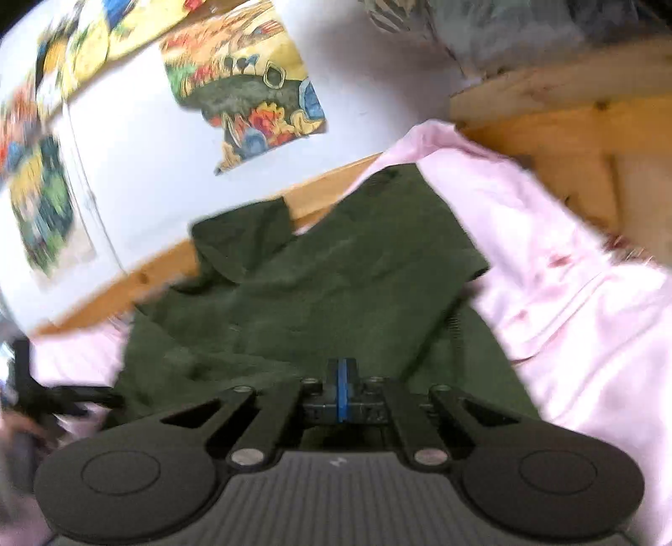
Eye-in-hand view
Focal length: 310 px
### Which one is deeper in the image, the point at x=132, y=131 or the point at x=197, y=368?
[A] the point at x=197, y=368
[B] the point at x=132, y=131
B

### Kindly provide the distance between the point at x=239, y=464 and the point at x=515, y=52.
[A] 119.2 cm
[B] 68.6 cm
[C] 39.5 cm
C

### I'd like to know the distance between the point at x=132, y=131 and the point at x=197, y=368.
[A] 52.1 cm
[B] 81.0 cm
A

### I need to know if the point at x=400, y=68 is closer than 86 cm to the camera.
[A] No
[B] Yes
B

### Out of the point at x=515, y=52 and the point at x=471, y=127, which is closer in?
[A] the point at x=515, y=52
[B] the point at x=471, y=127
A

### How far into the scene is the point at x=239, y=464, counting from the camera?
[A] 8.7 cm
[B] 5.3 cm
B

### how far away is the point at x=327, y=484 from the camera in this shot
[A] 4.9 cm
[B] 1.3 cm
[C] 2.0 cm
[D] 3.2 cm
A

